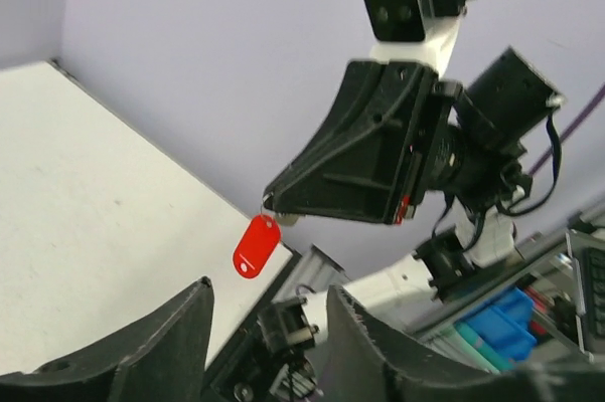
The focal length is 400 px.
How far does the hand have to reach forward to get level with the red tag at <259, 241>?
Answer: 0.072 metres
